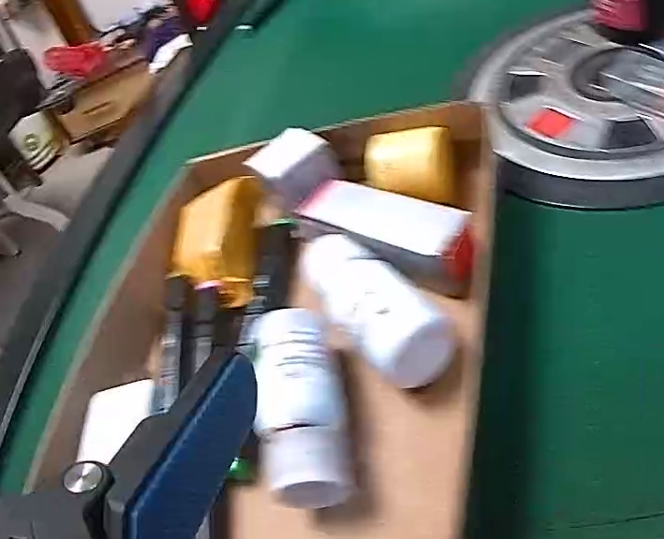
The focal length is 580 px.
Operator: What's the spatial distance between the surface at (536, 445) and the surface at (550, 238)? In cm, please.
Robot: Around 10.5 cm, point to point.
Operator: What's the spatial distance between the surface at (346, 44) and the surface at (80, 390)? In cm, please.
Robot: Around 36.5 cm, point to point.
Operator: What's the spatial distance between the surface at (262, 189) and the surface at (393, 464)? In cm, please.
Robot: Around 18.4 cm, point to point.
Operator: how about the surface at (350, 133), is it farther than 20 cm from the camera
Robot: Yes.
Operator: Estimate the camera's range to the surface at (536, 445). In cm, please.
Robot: I'd say 20.0 cm.
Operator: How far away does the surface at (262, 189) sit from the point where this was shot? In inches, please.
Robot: Estimated at 13.3 in.
